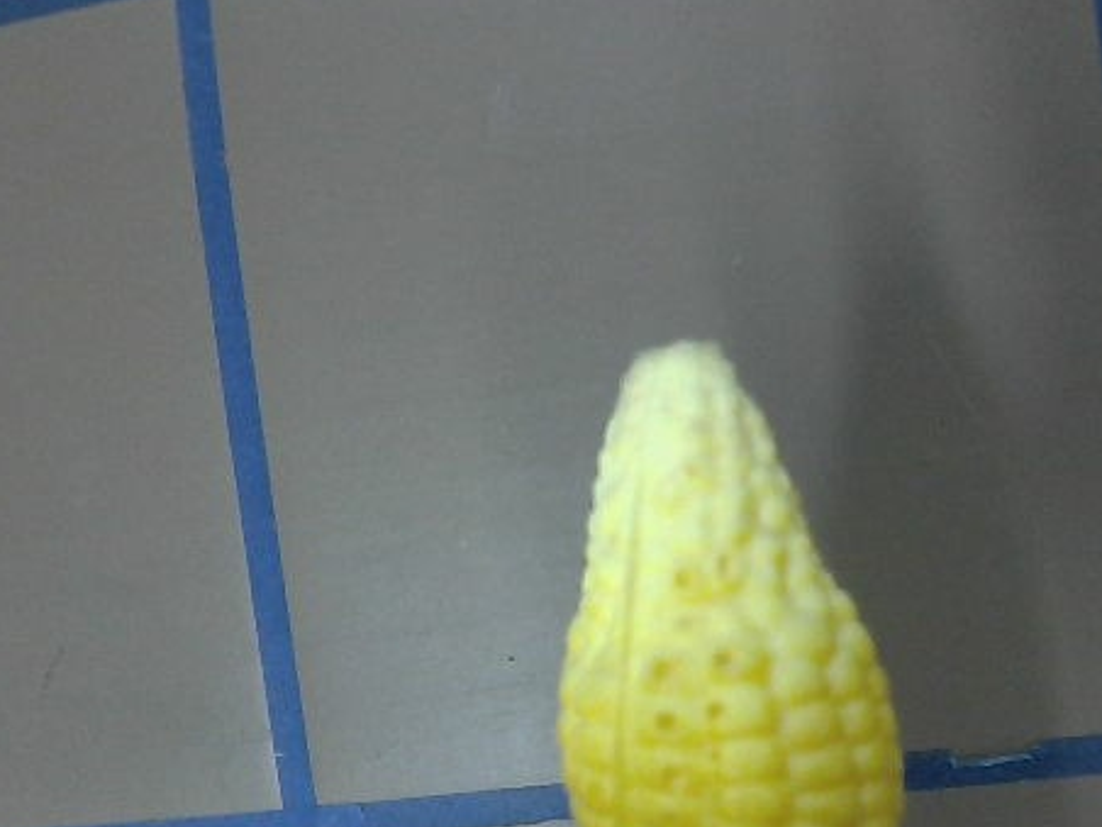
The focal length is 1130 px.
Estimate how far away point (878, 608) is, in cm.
29.5
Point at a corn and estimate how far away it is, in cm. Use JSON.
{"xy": [735, 779], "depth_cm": 12.6}
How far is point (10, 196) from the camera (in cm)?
32.9
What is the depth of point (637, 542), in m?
0.14
